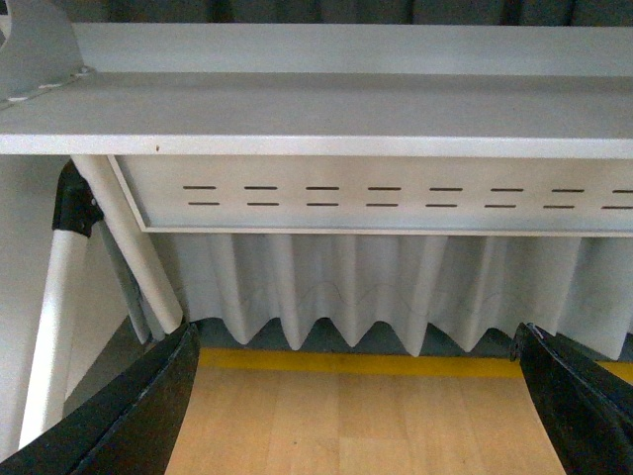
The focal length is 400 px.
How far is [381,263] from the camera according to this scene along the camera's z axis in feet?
2.241

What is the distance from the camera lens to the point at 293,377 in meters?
0.750

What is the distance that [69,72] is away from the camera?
1.498 feet

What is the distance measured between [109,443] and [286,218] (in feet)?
1.767

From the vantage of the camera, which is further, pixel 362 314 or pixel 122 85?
pixel 362 314

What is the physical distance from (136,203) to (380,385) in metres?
0.525

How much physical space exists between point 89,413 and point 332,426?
0.676 m

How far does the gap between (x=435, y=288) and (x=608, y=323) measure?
0.282 metres

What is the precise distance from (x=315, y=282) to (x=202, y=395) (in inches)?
11.49

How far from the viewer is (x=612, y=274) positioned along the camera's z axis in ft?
2.117

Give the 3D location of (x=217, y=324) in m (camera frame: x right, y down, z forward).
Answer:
(-0.205, 0.167, 0.817)

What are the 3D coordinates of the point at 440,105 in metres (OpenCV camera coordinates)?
(0.140, -0.155, 0.442)

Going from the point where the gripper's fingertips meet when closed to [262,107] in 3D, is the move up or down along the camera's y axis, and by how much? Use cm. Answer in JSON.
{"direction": "up", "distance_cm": 17.0}

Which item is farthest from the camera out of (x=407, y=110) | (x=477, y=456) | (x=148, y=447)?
(x=477, y=456)

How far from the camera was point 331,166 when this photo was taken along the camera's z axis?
1.723ft

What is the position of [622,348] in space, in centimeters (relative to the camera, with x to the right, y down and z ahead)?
(52.5, 18.1, 67.1)

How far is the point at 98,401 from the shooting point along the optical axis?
0.234ft

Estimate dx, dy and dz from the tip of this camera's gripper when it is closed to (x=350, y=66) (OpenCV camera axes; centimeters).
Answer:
(3.3, -23.5, 37.4)

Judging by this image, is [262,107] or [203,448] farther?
[203,448]

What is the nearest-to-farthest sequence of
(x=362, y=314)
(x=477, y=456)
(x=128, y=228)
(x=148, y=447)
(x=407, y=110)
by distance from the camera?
(x=148, y=447), (x=407, y=110), (x=128, y=228), (x=477, y=456), (x=362, y=314)

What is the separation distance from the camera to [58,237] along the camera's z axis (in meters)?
0.474

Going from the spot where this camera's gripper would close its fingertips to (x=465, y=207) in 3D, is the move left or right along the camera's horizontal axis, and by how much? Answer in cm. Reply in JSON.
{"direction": "right", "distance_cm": 20.5}

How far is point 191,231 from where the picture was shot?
581 mm

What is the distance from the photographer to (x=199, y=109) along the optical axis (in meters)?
0.422

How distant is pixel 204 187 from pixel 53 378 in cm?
29.1

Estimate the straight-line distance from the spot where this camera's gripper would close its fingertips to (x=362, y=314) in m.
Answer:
0.667

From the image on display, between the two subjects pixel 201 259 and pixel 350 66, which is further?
pixel 201 259
